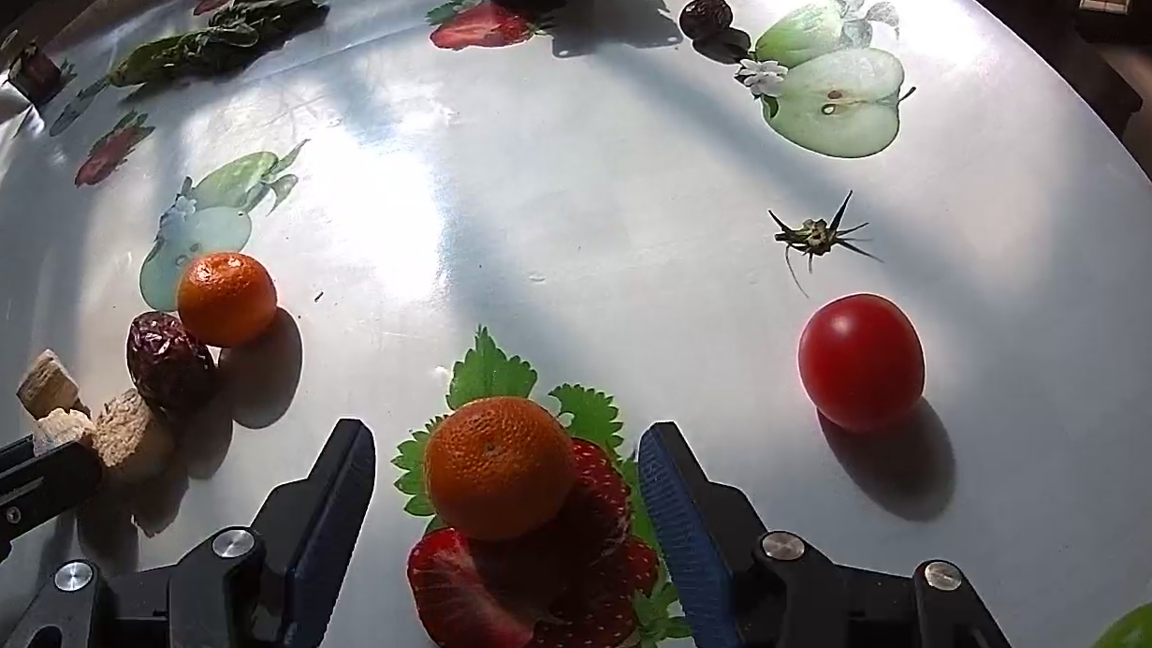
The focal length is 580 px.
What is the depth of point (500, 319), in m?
0.16
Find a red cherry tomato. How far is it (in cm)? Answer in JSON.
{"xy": [857, 351], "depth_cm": 10.4}
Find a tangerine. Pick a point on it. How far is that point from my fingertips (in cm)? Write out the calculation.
Where the fingertips would meet: at (507, 440), depth ≈ 12.9 cm
Tangerine: at (499, 461), depth ≈ 10.9 cm
Ahead = object depth - fingertip depth = 10.9 - 12.9 = -2.0 cm
Right of the fingertips ≈ -0.2 cm
Down from the fingertips ≈ -0.1 cm
Straight-line distance = √(ahead² + right² + down²) = √((-2.0)² + (-0.2)² + (-0.1)²) = 2.0 cm
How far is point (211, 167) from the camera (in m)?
0.26
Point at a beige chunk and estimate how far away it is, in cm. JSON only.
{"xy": [135, 444], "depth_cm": 14.5}
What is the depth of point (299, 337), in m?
0.17
